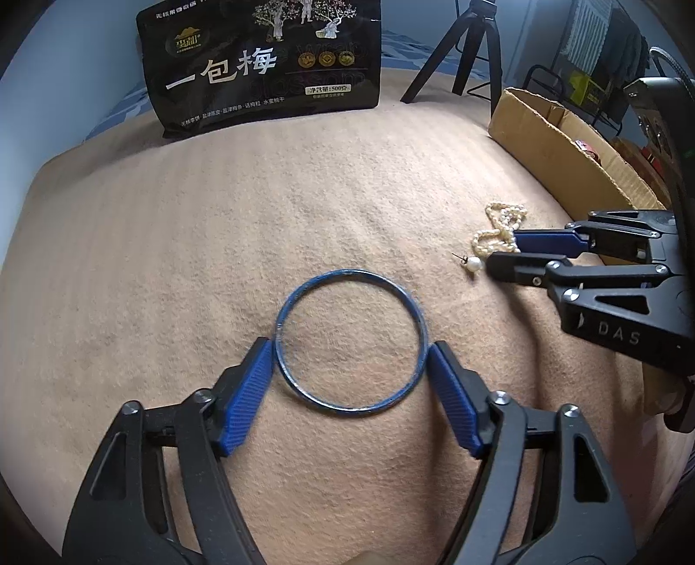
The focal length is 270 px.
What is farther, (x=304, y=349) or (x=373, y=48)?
(x=373, y=48)

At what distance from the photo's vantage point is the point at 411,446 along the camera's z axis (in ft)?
0.306

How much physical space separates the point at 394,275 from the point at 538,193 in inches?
6.99

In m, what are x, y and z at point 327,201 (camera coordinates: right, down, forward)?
(-0.013, -0.046, 0.163)

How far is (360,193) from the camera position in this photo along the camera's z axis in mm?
169

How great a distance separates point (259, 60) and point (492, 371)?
0.301 meters

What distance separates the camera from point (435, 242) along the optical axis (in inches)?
5.92

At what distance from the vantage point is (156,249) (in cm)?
13.5

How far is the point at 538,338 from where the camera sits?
0.395 ft

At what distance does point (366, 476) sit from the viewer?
86 millimetres

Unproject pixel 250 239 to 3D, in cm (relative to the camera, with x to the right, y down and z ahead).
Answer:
(-5.5, -2.0, 14.4)

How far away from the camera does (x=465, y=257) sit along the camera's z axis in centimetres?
14.6

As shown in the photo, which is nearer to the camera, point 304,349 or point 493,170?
point 304,349

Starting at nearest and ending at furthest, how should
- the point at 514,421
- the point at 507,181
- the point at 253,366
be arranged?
the point at 514,421 → the point at 253,366 → the point at 507,181

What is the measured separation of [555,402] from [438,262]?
108 millimetres

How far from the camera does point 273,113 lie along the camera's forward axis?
0.223 metres

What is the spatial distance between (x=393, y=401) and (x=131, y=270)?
16.5 cm

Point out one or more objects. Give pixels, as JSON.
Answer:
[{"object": "necklace", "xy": [499, 226]}, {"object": "blue bangle", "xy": [349, 278]}]
